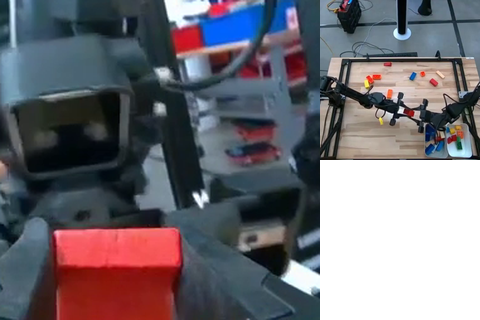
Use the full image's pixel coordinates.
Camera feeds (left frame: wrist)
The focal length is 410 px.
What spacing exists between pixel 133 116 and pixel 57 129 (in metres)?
0.031

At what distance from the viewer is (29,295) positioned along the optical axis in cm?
6.4

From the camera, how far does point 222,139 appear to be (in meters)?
3.677

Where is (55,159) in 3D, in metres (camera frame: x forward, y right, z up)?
(0.166, -0.044, 0.000)

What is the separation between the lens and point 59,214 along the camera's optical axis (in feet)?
0.553

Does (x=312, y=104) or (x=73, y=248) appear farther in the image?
(x=312, y=104)

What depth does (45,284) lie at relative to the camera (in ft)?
0.254

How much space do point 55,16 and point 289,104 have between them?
284.7 centimetres

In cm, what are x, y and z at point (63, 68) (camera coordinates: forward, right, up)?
(15.0, -3.6, 3.4)

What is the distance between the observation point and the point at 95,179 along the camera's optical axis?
0.579 feet

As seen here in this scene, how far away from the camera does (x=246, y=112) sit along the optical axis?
323.6 cm

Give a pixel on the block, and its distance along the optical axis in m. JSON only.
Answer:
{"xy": [116, 281], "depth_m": 0.091}

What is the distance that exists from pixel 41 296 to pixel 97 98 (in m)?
0.095

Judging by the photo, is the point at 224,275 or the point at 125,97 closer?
the point at 224,275

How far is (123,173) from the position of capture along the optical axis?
18.1 centimetres

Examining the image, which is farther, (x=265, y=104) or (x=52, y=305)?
(x=265, y=104)

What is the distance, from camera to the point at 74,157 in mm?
169

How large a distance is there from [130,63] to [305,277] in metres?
0.305
